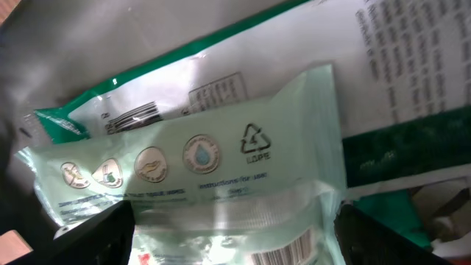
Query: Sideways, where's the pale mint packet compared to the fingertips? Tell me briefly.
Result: Something like 2 mm to the left.
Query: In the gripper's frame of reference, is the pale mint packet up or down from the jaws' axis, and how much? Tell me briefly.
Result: 27 mm up in the tool frame.
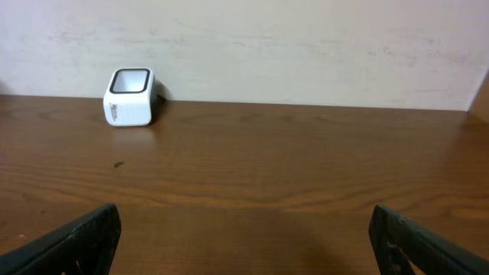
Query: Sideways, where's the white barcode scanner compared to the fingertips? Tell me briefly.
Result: Something like 214 mm to the left.
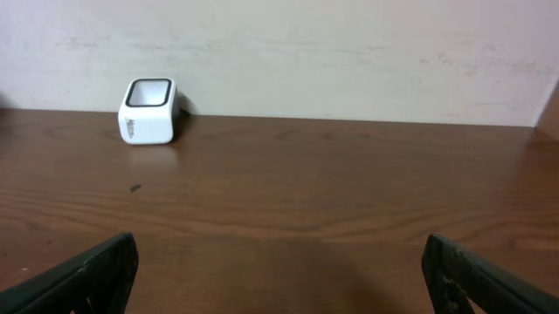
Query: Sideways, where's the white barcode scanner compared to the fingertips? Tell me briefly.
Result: Something like 214 mm to the left.
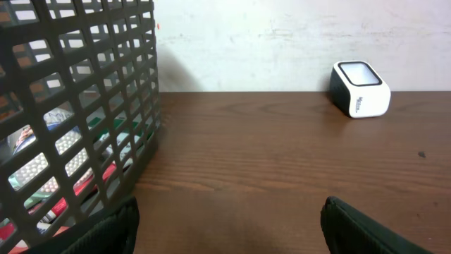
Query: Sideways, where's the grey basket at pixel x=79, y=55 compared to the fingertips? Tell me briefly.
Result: Something like 117 mm to the left.
